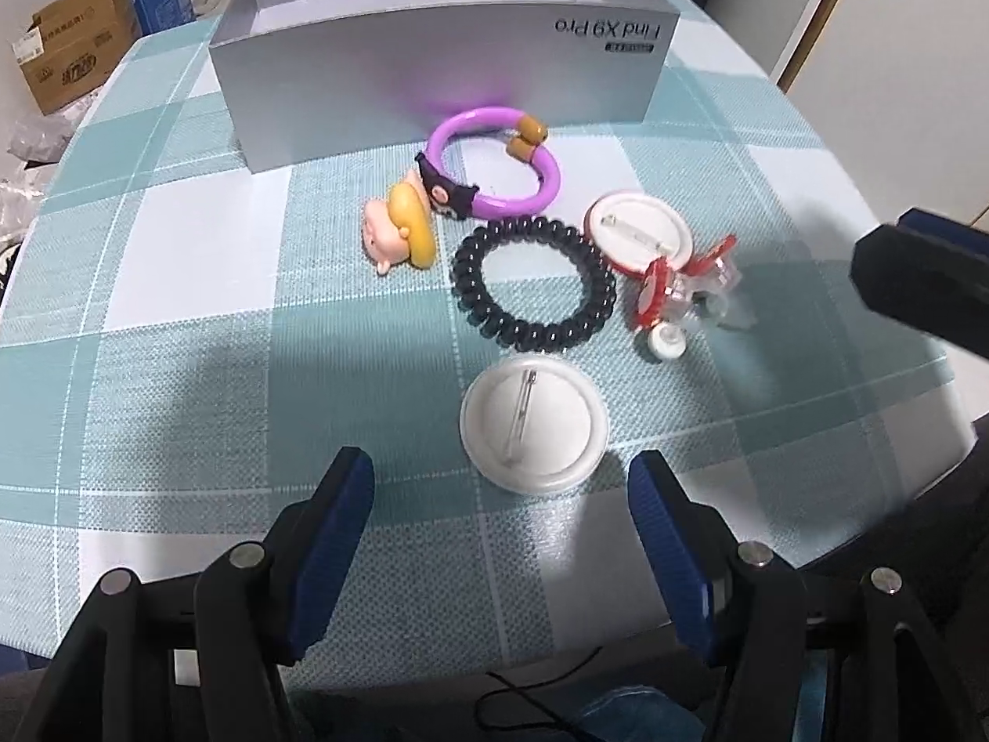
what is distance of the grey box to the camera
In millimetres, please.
The grey box appears at a camera distance of 140 millimeters.
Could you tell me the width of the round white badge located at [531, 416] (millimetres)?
To grasp the round white badge located at [531, 416], the gripper must open about 43 millimeters.
